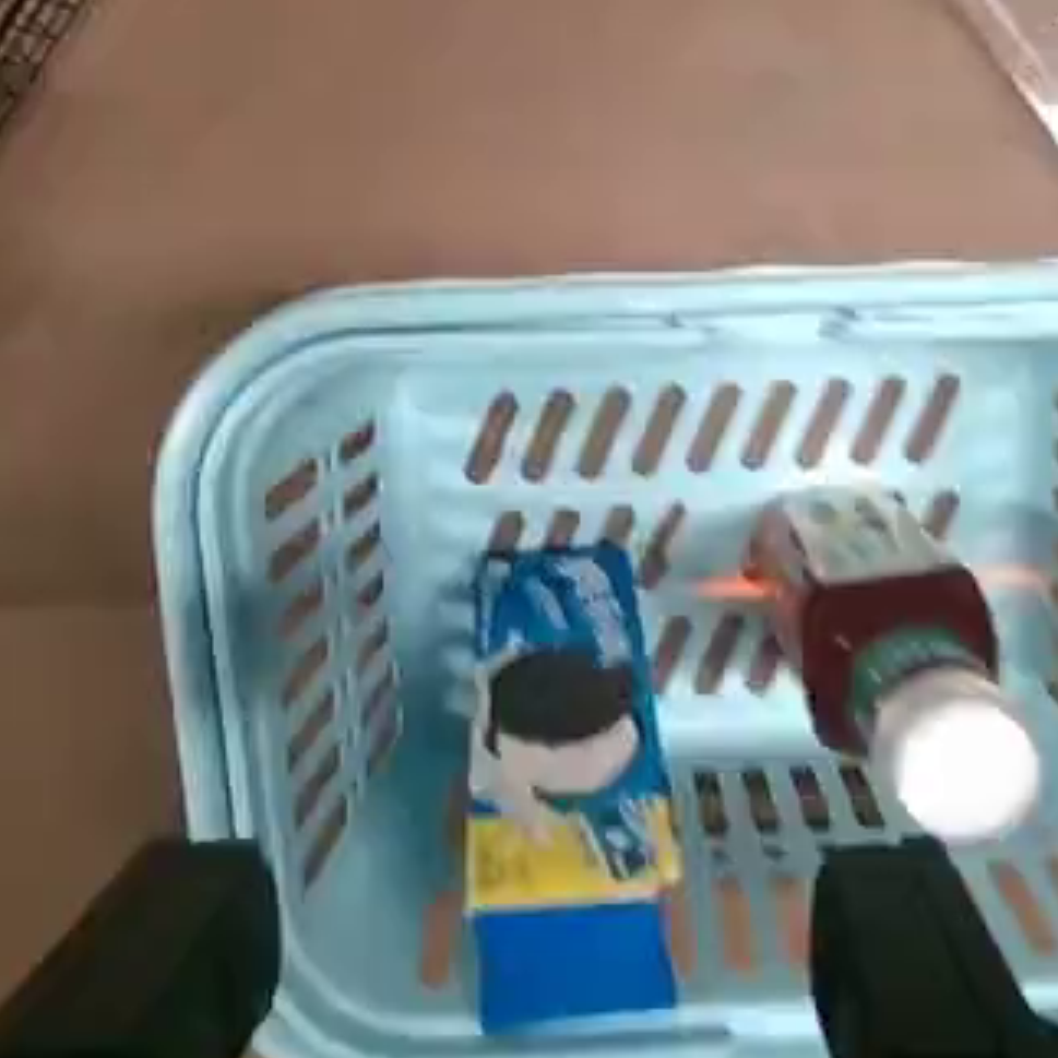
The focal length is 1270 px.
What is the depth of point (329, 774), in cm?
41.0
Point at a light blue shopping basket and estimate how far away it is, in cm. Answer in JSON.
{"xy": [348, 954], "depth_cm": 38.2}
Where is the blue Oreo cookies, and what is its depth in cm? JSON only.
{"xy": [565, 735], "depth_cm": 39.6}
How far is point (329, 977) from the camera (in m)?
0.368
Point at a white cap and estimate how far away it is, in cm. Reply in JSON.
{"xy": [951, 755], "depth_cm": 31.7}
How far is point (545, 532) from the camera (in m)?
0.507
